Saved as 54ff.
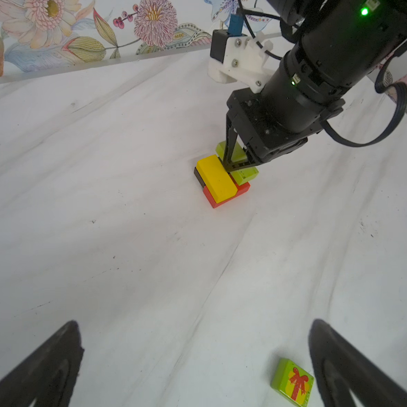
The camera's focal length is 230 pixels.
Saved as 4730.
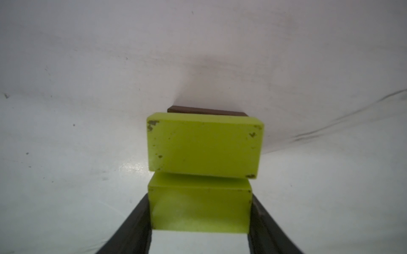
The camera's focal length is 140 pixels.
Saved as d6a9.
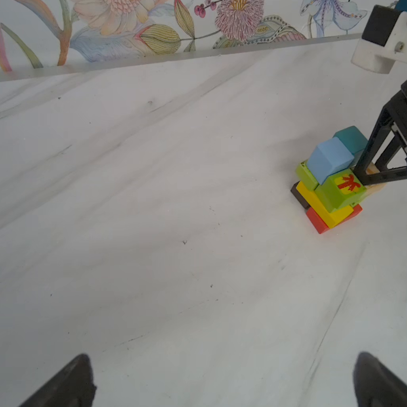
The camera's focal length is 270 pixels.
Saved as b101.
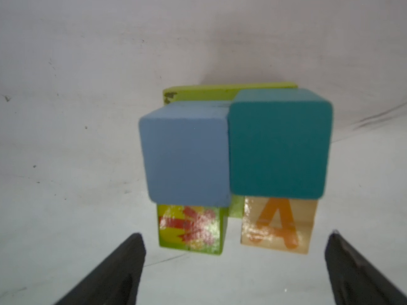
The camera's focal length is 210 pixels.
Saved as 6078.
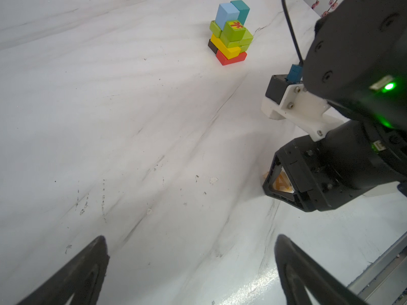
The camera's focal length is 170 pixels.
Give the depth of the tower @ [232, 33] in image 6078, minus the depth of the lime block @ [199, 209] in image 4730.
23.2 cm
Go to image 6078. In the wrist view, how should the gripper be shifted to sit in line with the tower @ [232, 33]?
right by 7.8 cm, then up by 12.2 cm
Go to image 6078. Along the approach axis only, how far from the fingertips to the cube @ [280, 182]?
13.6 cm
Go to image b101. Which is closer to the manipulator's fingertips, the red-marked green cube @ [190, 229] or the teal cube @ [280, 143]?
the red-marked green cube
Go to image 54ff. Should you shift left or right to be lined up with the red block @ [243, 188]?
right
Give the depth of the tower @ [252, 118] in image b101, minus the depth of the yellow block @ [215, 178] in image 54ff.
-24.9 cm
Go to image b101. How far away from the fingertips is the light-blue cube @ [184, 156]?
5.1 cm
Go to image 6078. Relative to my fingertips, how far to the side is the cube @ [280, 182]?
right by 12.9 cm
